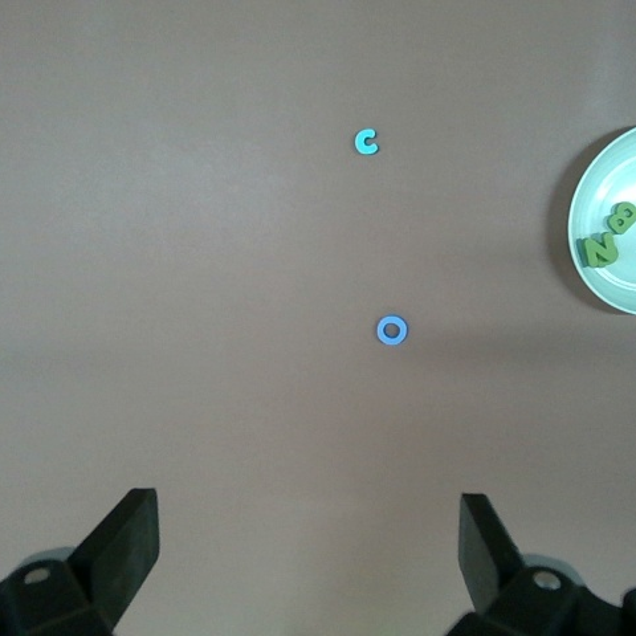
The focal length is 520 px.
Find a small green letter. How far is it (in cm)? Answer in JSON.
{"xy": [624, 212], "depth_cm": 53.1}
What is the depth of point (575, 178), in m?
0.54
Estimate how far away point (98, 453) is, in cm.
61.8
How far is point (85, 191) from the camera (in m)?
0.55
